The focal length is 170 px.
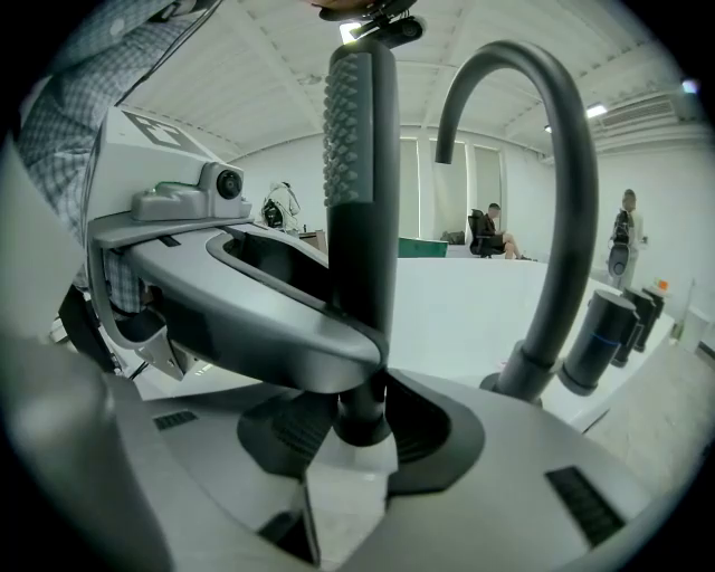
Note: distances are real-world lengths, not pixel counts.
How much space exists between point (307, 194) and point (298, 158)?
0.863 m

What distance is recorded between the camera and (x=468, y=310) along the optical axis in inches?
26.26

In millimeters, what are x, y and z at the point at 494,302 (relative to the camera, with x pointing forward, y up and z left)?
(661, -84, -626)

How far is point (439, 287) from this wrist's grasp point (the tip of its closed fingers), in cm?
65.0

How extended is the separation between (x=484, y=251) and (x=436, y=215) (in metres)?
1.137

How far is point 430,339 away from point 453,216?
3124 millimetres

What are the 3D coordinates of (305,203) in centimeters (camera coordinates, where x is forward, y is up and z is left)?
(329.9, 170.5, 115.0)

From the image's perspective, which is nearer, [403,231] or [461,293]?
[461,293]

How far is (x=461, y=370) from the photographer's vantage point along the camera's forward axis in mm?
683

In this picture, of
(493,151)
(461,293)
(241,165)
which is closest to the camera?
(461,293)

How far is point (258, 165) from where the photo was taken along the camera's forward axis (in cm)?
311.9

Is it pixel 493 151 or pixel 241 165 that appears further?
pixel 241 165

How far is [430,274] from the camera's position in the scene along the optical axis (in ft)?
2.169

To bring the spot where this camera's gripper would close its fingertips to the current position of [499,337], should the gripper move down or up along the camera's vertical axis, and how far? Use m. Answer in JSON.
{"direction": "down", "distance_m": 0.209}

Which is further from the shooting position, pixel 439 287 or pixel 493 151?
pixel 493 151

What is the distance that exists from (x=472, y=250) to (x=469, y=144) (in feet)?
6.999

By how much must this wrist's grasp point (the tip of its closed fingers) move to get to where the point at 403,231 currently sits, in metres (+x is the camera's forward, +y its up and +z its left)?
(3.125, 1.098, -0.889)

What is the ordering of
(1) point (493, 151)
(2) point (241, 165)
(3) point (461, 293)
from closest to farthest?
(3) point (461, 293) < (1) point (493, 151) < (2) point (241, 165)

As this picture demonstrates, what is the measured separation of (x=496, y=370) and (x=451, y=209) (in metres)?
3.133

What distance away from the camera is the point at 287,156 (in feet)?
9.839

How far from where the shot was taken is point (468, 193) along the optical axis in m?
2.720

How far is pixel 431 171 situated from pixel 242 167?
170.05 inches

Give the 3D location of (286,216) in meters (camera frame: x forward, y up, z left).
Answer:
(2.106, 0.927, 0.997)

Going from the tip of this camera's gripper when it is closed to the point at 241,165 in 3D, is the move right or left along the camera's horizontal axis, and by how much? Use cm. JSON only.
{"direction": "left", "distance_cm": 289.8}

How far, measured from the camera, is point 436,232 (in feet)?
10.200

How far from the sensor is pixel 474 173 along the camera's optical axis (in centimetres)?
256.0

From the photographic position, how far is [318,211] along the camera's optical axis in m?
3.315
